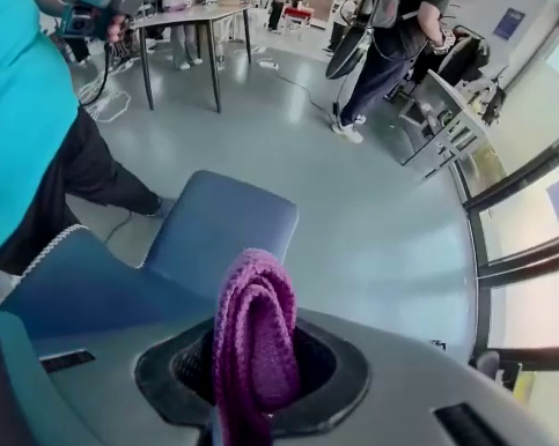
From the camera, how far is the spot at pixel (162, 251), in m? Roughly 0.427 m from the viewpoint.
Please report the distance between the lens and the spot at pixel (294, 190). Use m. The camera is 1.124 m from the spot at pixel (294, 190).
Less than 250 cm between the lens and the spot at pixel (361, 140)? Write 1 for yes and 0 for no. 1
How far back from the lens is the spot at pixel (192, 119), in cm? The depth is 114.5 cm.
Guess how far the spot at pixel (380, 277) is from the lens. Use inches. Roughly 42.4 in from the viewpoint.
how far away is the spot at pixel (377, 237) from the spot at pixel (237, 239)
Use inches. roughly 41.5 in
